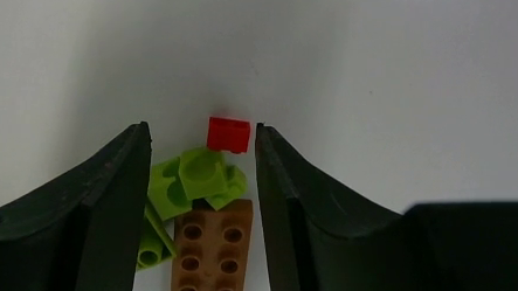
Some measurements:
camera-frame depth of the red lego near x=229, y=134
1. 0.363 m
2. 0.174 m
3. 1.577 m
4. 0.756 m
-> 2.
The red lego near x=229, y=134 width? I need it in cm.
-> 1.6 cm
